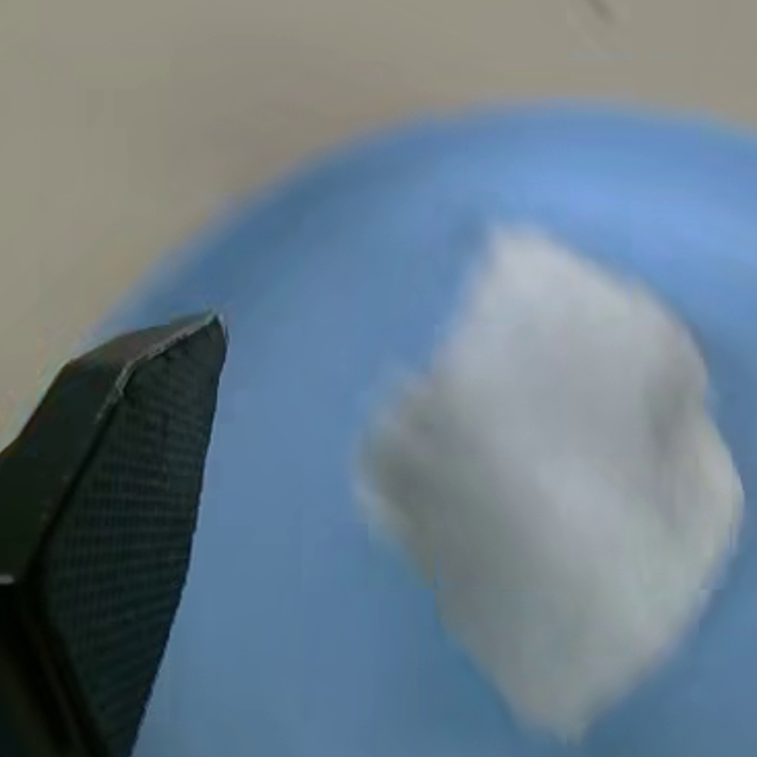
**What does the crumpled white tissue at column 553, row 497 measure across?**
approximately 5.8 centimetres

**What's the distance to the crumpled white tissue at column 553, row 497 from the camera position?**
approximately 12.4 centimetres

